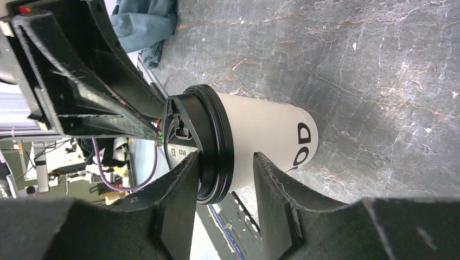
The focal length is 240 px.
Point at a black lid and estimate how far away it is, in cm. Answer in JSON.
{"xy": [197, 130], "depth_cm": 14.1}
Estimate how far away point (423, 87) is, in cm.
14.7
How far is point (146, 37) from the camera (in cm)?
47.9
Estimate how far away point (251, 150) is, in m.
0.15
